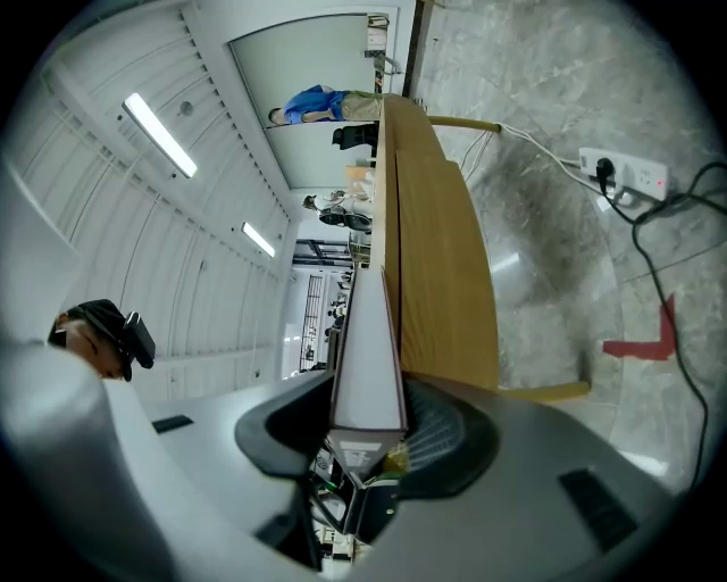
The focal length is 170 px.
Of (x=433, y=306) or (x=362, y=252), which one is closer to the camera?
(x=433, y=306)

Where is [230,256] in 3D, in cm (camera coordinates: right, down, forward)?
(-216.3, -50.0, 231.7)

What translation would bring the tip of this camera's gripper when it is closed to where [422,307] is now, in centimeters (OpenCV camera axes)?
(5.8, -3.5, 4.4)

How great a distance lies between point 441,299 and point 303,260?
18.729 feet

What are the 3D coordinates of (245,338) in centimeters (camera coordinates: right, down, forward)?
(-222.6, 94.3, 276.7)

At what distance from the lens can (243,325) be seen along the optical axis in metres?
2.710

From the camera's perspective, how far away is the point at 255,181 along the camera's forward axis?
8.696ft

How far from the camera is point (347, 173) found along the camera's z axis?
2.864 metres

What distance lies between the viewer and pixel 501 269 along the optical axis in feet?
1.481

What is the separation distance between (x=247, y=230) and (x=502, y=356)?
311.8cm

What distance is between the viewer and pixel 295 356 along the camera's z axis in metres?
5.073

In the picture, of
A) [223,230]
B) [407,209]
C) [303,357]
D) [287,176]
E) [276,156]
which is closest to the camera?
[407,209]

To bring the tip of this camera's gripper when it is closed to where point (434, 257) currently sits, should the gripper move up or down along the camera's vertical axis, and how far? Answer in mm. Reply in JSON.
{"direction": "up", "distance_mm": 83}

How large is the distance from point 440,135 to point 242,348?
3850mm

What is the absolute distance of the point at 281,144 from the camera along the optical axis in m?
2.437

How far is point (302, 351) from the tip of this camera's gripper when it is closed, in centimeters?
573.6

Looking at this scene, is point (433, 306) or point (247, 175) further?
point (247, 175)

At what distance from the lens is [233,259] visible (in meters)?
2.406

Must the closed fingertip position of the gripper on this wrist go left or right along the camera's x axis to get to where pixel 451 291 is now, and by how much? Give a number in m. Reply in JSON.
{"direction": "right", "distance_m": 0.091}

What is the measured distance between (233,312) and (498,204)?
11.069 feet

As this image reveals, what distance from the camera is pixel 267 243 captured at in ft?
9.598

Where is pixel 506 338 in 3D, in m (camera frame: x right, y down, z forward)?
(0.411, 0.148, 0.411)

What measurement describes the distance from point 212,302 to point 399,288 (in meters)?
2.904

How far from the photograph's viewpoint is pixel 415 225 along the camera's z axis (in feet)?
0.575

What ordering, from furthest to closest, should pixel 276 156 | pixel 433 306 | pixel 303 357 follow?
pixel 303 357 > pixel 276 156 > pixel 433 306

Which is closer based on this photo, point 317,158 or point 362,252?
point 317,158

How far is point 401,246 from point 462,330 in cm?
10.1
